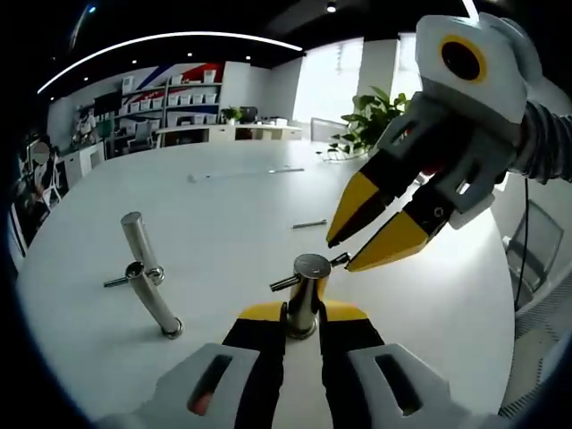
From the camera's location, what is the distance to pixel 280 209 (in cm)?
28.5

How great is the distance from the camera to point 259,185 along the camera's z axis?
363 millimetres

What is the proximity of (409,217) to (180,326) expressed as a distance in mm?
165

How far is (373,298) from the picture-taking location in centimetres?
15.7

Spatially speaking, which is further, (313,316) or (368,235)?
(368,235)

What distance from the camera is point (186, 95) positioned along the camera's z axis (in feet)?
10.752

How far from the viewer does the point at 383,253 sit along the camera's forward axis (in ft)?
0.298

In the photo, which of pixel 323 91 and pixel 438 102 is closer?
pixel 438 102

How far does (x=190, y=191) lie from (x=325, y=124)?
1564mm

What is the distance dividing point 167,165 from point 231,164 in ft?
0.655

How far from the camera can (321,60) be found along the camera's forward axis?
2.940m

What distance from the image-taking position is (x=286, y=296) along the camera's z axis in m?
0.150

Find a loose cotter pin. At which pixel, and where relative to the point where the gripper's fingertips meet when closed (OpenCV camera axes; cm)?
[310,224], offset (1.3, -5.1, 14.1)

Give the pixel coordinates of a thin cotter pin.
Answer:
(284, 282)

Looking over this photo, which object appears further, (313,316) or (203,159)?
(203,159)

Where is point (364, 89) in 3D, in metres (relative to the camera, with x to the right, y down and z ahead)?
(0.997, -1.962, 2.276)

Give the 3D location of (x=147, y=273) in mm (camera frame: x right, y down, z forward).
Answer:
(-80, 29, 74)

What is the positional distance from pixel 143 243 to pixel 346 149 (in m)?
0.648

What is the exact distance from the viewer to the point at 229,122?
107.12 inches
